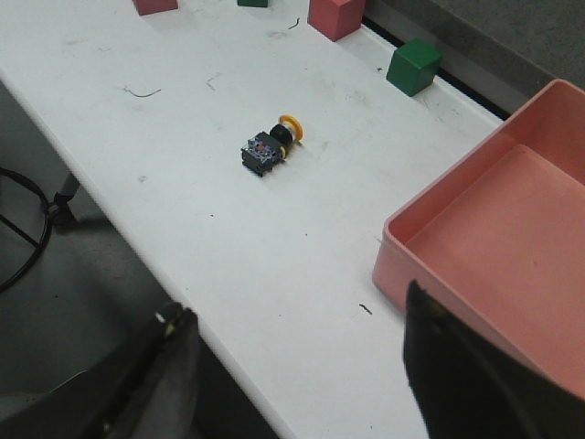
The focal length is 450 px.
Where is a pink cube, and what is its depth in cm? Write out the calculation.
Position in the image: (335, 18)
Opposite edges: (308, 20), (361, 20)
Size in pixels = 361 - 308 = 53 px
Physical size ~ 8.0 cm
Distance = focal length * physical size / size in pixels = 450 * 8.0 / 53 = 67.9 cm
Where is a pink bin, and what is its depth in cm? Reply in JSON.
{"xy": [490, 238], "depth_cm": 49.6}
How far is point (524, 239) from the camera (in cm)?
49.9
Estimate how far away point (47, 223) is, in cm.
133.5
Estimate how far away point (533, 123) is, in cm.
53.8
